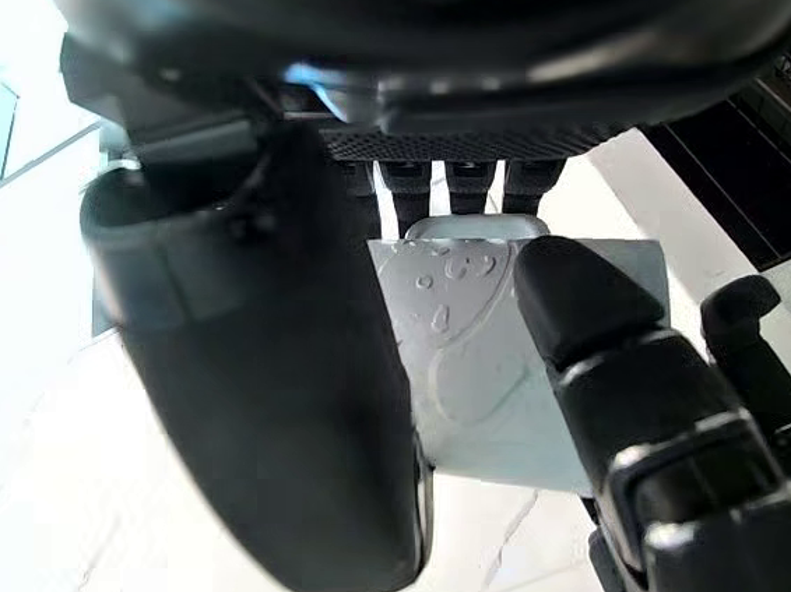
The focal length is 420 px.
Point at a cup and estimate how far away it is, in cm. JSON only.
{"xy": [470, 363], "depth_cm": 10.1}
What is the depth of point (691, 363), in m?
0.063
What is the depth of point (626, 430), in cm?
6.3
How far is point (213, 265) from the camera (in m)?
0.046
